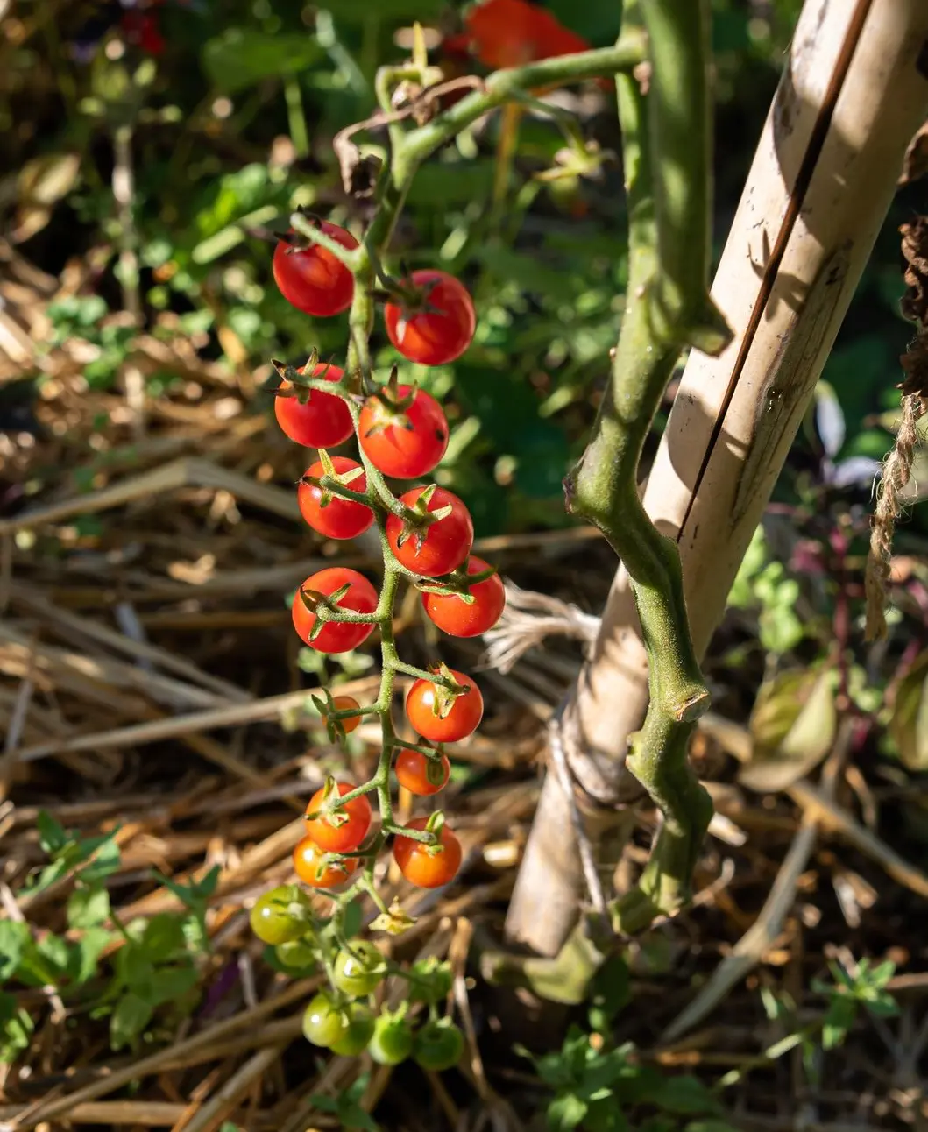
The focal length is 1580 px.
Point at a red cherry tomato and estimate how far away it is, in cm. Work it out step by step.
Location: (432, 321)
Edge pixels: (410, 360), (456, 279)
Apparent span = sqrt((456 - 410)**2 + (360 - 279)**2) = 93 px
Real span ~ 1.9 cm
Distance from the camera = focal length * real span / apparent span = 1580 * 1.9 / 93 = 32.3 cm
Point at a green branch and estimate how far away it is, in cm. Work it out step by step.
Location: (621, 407)
Edge pixels: (581, 992), (628, 7)
Apparent span = sqrt((628 - 581)**2 + (992 - 7)**2) = 986 px
Real span ~ 19.9 cm
Distance from the camera = focal length * real span / apparent span = 1580 * 19.9 / 986 = 31.9 cm
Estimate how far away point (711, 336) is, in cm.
30.5
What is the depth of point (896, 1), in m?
0.311
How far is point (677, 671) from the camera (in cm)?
37.5
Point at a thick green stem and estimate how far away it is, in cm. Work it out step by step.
Location: (524, 81)
Edge pixels: (404, 140), (644, 38)
Apparent span = sqrt((644 - 404)**2 + (140 - 38)**2) = 261 px
Real span ~ 5.1 cm
Distance from the camera = focal length * real span / apparent span = 1580 * 5.1 / 261 = 30.9 cm
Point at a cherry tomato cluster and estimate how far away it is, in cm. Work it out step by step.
Location: (353, 615)
Edge pixels: (353, 241), (373, 1057)
Apparent span = sqrt((373 - 353)**2 + (1057 - 241)**2) = 816 px
Real span ~ 18.6 cm
Distance from the camera = focal length * real span / apparent span = 1580 * 18.6 / 816 = 36.0 cm
